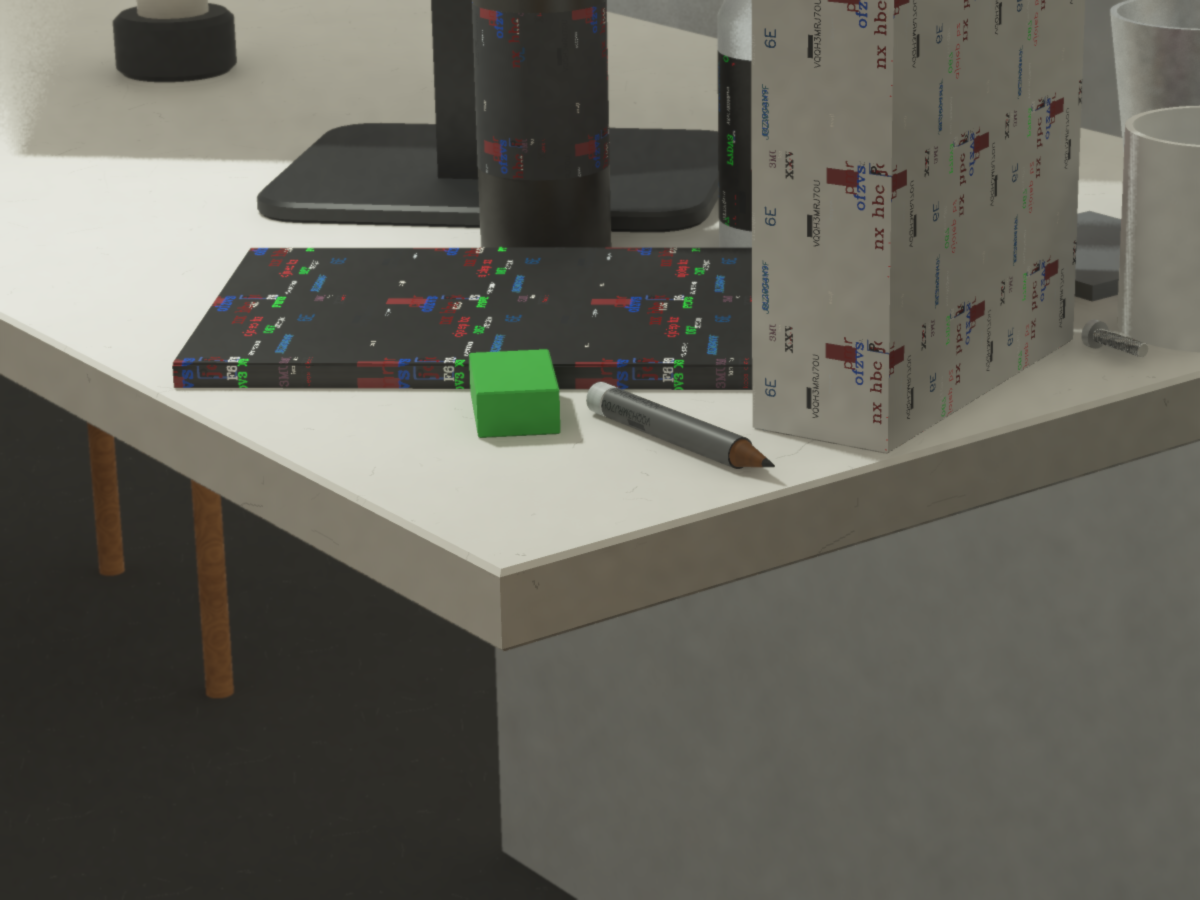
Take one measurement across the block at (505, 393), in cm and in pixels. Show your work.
Physical span: about 3.3 cm
Endpoints: (471, 395), (559, 391)
Span in the image = sqrt((559 - 471)^2 + (395 - 391)^2) = 88 px
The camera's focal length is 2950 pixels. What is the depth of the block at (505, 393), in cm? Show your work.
Distance = focal length * physical span / span in the image = 2950 * 3.3 / 88 = 110.6 cm
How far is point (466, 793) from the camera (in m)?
2.791
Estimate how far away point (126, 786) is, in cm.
282.0
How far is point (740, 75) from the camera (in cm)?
129.8
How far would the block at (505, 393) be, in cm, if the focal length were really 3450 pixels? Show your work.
Distance = focal length * physical span / span in the image = 3450 * 3.3 / 88 = 129.4 cm
